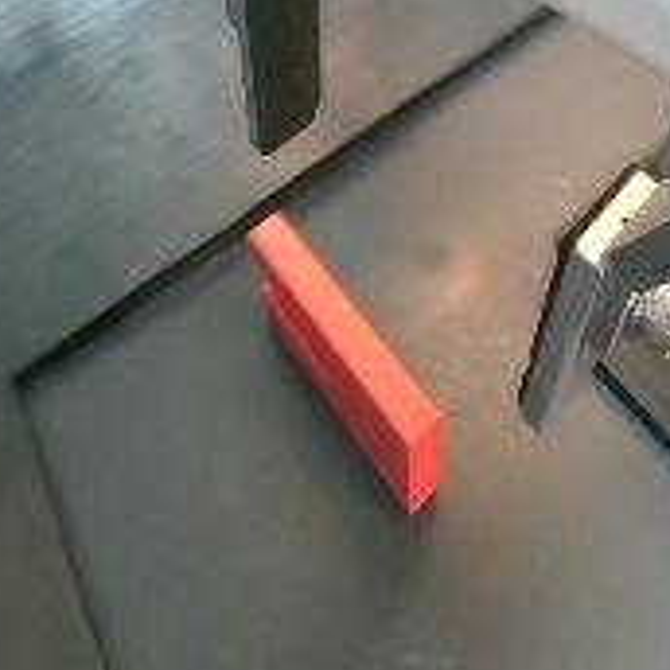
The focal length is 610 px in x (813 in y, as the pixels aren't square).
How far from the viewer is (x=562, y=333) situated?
0.110 m

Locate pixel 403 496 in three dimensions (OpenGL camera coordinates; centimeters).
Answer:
(2.5, -4.5, -22.4)

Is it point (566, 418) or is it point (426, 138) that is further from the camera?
point (426, 138)

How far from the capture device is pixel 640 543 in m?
0.215

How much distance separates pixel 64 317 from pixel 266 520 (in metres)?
0.119

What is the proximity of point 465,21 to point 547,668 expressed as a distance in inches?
10.30

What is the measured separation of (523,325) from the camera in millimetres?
267

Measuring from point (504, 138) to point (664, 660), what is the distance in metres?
0.208

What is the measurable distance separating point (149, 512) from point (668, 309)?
0.211 metres

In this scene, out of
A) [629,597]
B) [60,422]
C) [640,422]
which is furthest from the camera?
[60,422]

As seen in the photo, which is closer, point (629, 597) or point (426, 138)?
point (629, 597)

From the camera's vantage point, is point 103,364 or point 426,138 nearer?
point 103,364

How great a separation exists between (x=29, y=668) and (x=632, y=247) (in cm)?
19.4

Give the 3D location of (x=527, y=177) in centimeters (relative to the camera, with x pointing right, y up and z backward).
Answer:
(9.9, 6.1, -31.0)

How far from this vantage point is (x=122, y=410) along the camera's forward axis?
0.267m

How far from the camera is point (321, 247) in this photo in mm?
301

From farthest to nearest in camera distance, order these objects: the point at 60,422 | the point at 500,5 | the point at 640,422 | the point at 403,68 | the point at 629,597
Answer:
the point at 500,5 → the point at 403,68 → the point at 60,422 → the point at 640,422 → the point at 629,597

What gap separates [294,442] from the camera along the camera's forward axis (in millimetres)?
251

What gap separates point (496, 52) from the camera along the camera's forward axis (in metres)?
0.363

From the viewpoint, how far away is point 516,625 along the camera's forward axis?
20.7 cm

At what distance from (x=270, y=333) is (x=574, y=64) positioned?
21.7 centimetres

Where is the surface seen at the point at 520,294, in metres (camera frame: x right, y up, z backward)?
(0.084, 0.014, -0.275)

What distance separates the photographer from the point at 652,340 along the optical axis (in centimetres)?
22.8
